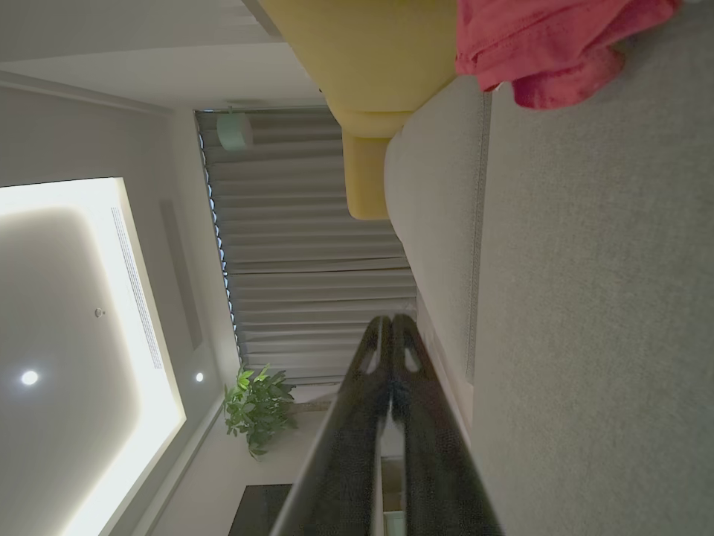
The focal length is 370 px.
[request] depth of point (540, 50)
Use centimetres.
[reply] 15.1 centimetres
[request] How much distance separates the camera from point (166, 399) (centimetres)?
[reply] 312.3 centimetres
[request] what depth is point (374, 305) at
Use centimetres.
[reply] 393.6 centimetres
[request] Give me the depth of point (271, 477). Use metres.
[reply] 2.954 metres
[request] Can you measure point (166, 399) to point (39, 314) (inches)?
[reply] 53.5 inches
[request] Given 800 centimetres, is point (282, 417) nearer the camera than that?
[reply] yep
